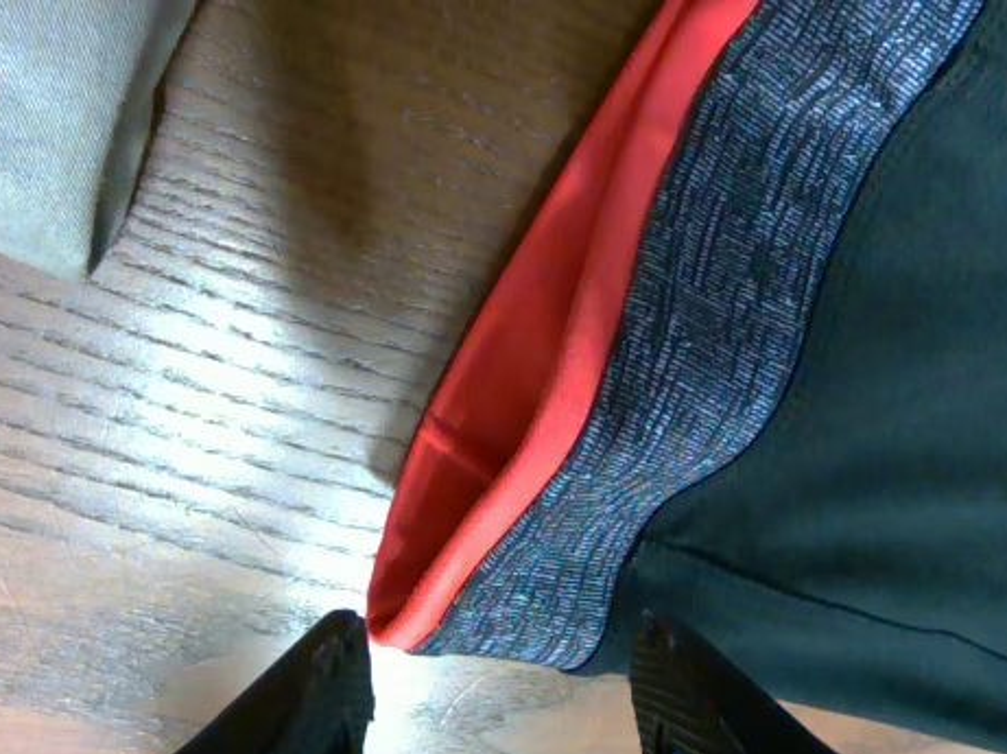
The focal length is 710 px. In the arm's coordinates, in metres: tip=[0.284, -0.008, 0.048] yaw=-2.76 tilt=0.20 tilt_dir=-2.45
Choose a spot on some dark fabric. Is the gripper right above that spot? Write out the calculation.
Dark fabric: at (826, 68)
Going straight down, the gripper lands at: (465, 523)
Gap right in the picture ~ 0.065 m
Gap up in the picture ~ 0.074 m
Picture right, in the arm's axes = (cos(yaw), sin(yaw)) = (cos(-2.76), sin(-2.76)) = (-0.928, -0.372)
Picture up, in the arm's axes = (-sin(yaw), cos(yaw)) = (0.372, -0.928)
Move = gap right * picture right + gap up * picture up = 0.065 * (-0.928, -0.372) + 0.074 * (0.372, -0.928) = (-0.033, -0.093) m
New position = tip + move = (0.284, -0.008) + (-0.033, -0.093) = (0.251, -0.101) m
Length of the move = sqrt((-0.033)**2 + (-0.093)**2) = 0.099 m
Lined up (within 0.02 m)? 0.099 >= 0.02, so no
